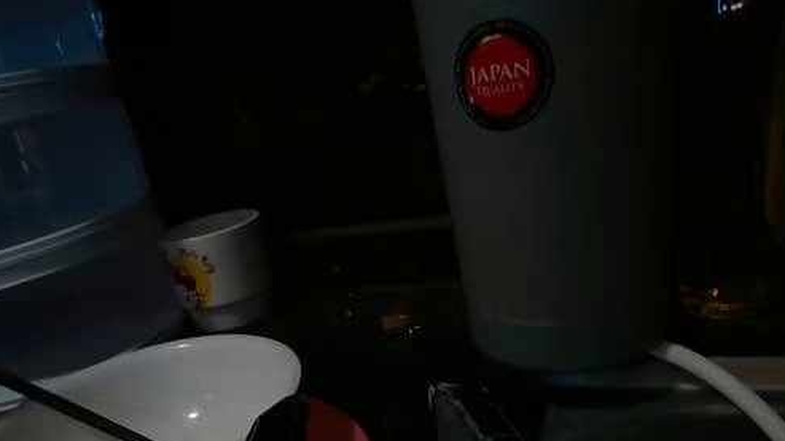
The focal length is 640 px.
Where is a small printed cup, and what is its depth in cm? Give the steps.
Position in the image: (215, 253)
Edge pixels: (175, 283), (265, 261)
Span in pixels = √((265 − 175)² + (283 − 261)²) = 93 px
True span ≈ 7.3 cm
Depth = focal length × true span / span in pixels = 640 × 7.3 / 93 = 50.2 cm
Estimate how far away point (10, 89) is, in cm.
40.7
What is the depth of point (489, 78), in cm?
29.2
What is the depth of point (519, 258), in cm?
32.6
